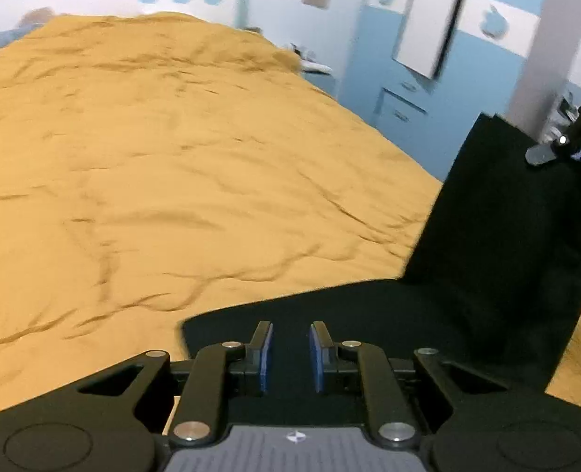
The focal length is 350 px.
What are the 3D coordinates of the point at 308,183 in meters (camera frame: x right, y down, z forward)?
(0.028, -0.085, 0.561)

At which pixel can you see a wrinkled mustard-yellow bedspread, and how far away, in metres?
[130,159], 0.536 metres

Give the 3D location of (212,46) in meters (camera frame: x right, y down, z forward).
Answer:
(-0.302, -0.732, 1.177)

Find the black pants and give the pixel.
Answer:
(519, 224)

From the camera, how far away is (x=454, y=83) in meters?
1.444

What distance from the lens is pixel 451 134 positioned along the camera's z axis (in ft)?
5.063

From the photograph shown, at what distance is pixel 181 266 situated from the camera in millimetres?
369

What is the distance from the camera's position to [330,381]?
95mm

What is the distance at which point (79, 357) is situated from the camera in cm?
25.4

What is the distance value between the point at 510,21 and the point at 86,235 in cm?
167.0

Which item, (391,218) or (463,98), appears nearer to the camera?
(391,218)

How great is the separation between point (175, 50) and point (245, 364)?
1.310 meters

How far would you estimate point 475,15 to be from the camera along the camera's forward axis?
3.971 feet

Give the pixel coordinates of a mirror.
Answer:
[434,4]

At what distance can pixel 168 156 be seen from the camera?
21.95 inches

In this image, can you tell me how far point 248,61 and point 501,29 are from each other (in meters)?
1.113

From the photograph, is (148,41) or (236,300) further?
(148,41)

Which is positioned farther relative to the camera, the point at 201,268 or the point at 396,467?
the point at 201,268

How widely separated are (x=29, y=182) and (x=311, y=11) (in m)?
1.965

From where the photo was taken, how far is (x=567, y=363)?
0.335m
